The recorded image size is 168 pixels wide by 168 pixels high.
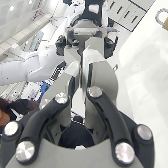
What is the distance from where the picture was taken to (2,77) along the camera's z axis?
44.6 centimetres

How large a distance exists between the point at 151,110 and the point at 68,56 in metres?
0.238

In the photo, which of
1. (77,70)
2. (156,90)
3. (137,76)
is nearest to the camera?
(77,70)

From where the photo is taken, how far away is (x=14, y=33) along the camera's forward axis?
17.135 feet

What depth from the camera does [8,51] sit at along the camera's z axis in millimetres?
4921

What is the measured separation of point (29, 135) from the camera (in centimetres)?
6.5

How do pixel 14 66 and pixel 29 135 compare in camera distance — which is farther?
pixel 14 66

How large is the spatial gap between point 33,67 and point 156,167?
39.7cm

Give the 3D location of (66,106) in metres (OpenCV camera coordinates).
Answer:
(-0.010, 0.013, 0.082)

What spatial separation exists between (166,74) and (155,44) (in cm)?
11.7

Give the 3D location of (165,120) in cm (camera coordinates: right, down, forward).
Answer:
(15.1, 6.5, 27.1)

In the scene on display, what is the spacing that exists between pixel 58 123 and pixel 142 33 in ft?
1.613

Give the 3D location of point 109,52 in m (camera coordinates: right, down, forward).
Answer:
(0.036, -0.044, 0.186)

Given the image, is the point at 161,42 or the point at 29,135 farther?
the point at 161,42

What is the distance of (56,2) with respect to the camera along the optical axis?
5.335 m

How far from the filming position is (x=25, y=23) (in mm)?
5378

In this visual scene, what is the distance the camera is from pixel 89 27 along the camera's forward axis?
21.2cm

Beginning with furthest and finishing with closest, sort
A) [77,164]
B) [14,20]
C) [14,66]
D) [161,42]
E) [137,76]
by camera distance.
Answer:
[14,20] > [14,66] > [137,76] > [161,42] > [77,164]

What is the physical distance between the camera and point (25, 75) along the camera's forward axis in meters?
0.459

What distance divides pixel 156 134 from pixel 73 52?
8.99 inches

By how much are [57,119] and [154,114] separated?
0.274m

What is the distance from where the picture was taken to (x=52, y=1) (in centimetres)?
535.2

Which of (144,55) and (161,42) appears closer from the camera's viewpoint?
(161,42)
